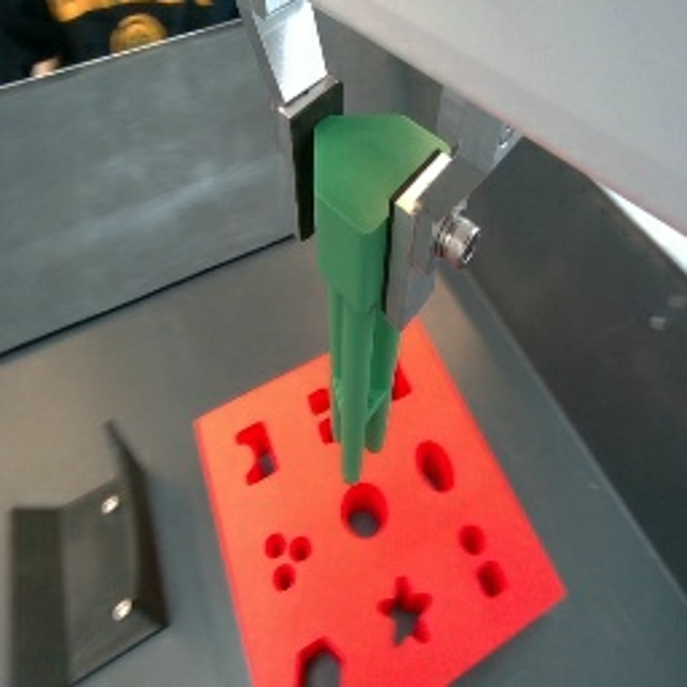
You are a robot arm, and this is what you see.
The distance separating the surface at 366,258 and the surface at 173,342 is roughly 41.1 cm.
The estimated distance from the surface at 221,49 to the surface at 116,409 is 33.2 cm.
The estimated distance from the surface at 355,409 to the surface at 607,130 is 13.0 cm.
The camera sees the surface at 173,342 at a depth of 48.2 cm.
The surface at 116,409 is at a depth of 44.4 cm.
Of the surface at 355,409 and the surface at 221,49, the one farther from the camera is the surface at 221,49.
